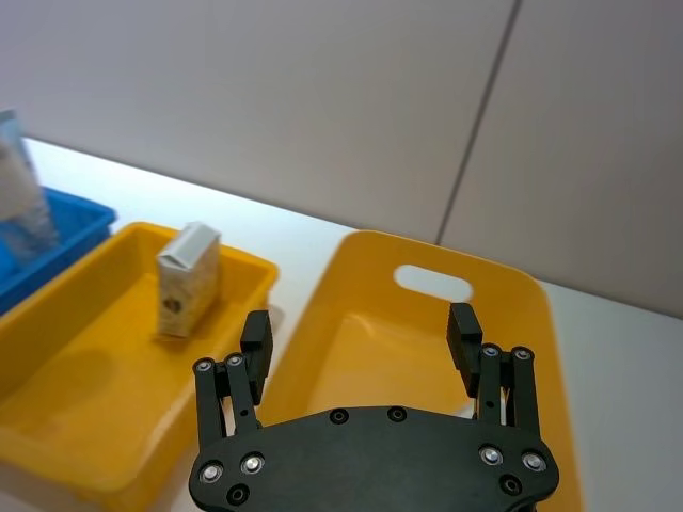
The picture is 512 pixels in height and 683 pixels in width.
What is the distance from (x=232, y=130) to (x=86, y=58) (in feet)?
0.724

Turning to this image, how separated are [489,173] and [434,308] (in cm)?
19.6

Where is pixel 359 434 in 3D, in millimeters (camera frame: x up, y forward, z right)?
(-48, 112, 4)

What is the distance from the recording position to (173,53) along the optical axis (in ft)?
1.766

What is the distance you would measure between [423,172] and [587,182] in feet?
0.648

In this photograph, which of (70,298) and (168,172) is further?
(168,172)

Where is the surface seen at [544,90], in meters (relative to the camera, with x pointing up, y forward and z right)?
(0.180, 0.452, 0.219)

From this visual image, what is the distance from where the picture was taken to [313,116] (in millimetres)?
545

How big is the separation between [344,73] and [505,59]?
0.180m

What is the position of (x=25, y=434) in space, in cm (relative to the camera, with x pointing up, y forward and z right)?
(-14.6, 33.8, -25.9)

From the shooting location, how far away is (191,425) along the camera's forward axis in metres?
0.340

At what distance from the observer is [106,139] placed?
2.163 ft

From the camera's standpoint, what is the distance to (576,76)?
43.5 cm

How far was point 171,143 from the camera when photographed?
0.631 meters

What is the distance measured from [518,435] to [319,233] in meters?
0.513

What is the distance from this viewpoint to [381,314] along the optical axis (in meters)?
0.487

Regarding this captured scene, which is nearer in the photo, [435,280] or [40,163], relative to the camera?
[435,280]

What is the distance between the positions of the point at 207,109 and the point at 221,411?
526 mm

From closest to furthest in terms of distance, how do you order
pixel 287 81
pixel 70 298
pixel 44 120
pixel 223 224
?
pixel 70 298 < pixel 287 81 < pixel 223 224 < pixel 44 120

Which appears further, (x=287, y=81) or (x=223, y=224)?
(x=223, y=224)

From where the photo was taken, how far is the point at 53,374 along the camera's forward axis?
0.380 m

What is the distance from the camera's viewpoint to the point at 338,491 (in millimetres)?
98

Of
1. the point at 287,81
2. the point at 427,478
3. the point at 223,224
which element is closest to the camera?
the point at 427,478
